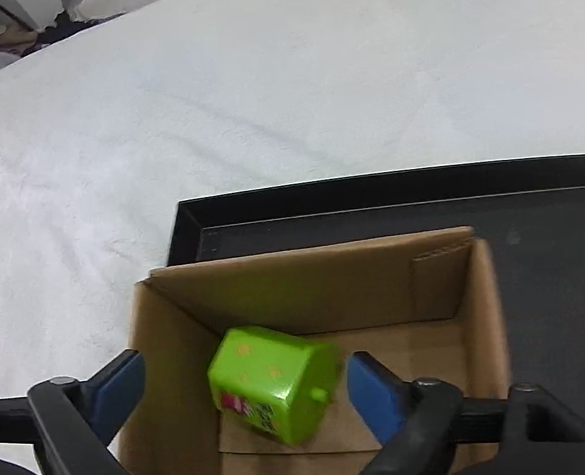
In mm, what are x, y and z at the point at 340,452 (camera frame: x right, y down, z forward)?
(27, 111, 216)

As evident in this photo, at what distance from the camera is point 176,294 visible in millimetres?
199

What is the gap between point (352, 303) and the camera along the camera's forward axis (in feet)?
0.690

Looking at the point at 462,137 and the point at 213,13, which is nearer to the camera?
the point at 462,137

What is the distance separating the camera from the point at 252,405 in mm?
198

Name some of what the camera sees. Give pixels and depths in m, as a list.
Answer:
- black tray [555,220]: 0.249 m
- green toy box [272,384]: 0.195 m

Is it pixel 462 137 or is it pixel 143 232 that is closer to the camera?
pixel 462 137

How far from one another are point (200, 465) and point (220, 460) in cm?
2.2

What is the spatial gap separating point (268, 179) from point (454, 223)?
13.6 centimetres

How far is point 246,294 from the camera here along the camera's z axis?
0.199 meters

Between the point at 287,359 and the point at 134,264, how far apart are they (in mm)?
168

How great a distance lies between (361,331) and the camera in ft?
0.780

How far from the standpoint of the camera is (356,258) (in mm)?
178

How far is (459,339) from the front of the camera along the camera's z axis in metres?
0.222

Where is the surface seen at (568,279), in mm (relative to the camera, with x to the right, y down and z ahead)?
(165, 23, 232)

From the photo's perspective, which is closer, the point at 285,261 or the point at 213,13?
the point at 285,261

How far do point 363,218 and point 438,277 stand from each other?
0.101 meters

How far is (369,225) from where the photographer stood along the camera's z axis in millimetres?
282
